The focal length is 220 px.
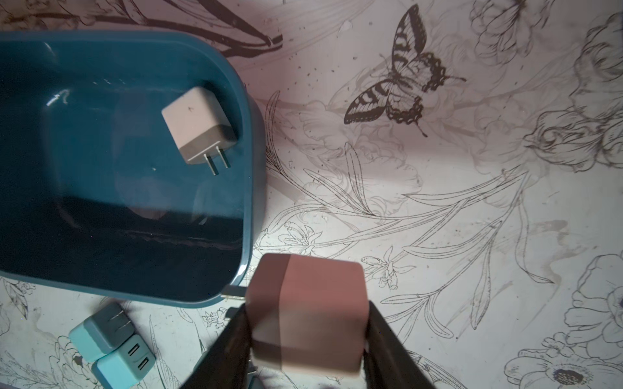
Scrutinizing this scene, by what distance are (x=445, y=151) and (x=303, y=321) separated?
16.9 cm

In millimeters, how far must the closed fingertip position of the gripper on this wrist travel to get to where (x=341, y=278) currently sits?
23

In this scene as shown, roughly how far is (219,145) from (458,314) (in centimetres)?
25.3

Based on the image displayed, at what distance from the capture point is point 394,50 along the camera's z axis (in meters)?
0.17

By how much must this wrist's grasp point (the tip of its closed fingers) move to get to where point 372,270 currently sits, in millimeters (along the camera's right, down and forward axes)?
(60, 18, 108)

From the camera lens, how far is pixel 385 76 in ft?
0.58

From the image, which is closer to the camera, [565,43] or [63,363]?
[565,43]

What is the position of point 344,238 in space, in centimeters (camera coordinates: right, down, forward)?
(3.4, 4.0, 20.1)

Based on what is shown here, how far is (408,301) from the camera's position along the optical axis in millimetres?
203

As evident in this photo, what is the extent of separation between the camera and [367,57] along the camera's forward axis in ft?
0.58

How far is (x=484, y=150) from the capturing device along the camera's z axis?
0.577ft

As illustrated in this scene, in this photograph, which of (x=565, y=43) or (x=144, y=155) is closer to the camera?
(x=565, y=43)

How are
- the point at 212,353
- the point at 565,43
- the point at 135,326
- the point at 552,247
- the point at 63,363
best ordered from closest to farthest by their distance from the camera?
the point at 212,353
the point at 565,43
the point at 552,247
the point at 135,326
the point at 63,363

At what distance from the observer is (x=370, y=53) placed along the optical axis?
17.6 centimetres

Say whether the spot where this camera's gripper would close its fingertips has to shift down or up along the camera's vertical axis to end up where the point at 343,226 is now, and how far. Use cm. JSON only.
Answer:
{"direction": "up", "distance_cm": 2.1}

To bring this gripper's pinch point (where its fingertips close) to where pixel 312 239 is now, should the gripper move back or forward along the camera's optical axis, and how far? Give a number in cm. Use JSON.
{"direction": "forward", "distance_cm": 11.1}

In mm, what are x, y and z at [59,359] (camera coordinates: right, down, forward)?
(-311, 198, 275)

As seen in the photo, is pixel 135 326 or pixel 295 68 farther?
pixel 135 326

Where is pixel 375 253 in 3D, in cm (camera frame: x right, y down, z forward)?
(6.3, 5.3, 20.0)

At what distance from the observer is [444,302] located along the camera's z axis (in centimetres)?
19.9

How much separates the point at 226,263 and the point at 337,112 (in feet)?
0.51

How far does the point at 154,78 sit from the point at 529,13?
0.986 feet

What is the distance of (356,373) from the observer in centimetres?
8.6

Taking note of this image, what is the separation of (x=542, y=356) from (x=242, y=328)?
0.913ft

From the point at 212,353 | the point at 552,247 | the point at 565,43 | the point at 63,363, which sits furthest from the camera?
the point at 63,363

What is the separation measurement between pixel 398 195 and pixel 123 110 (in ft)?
0.88

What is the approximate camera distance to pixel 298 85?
18.6 cm
